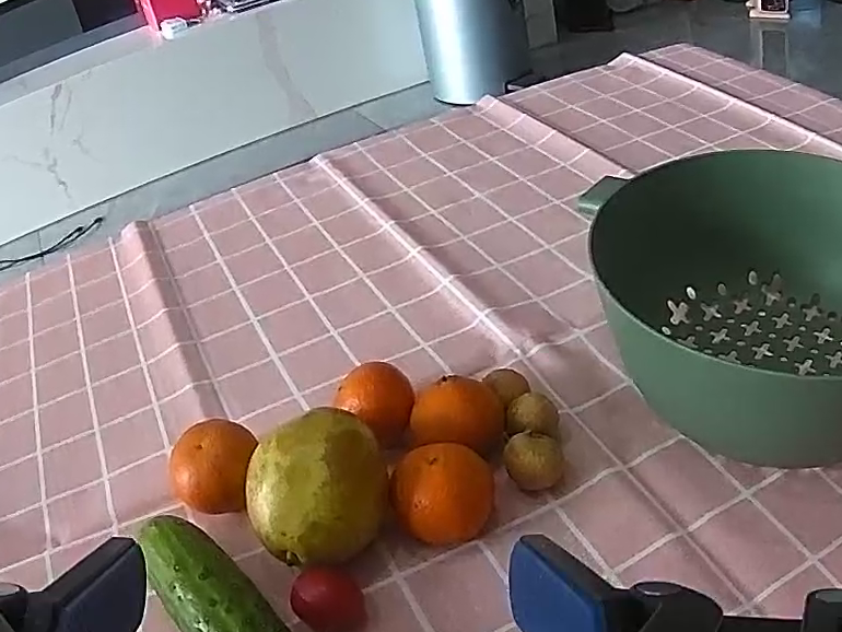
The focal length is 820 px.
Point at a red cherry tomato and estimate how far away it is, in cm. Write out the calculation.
Pixel: (328, 598)
Opposite edges: (290, 603), (364, 603)
Apparent size = 364 - 290 = 74 px
Real size ≈ 3.1 cm
Depth = focal length · real size / apparent size = 820 · 3.1 / 74 = 34.4 cm
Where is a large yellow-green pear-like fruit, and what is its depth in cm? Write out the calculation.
Pixel: (317, 487)
Opposite edges: (317, 408), (317, 570)
Apparent size = 570 - 408 = 162 px
Real size ≈ 7.0 cm
Depth = focal length · real size / apparent size = 820 · 7.0 / 162 = 35.4 cm
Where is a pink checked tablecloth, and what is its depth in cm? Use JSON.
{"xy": [104, 328], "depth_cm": 56.2}
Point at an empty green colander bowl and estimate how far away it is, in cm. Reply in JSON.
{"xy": [776, 241], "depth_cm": 40.8}
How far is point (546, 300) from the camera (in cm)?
47.0
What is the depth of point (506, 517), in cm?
35.4
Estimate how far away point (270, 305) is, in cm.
53.3
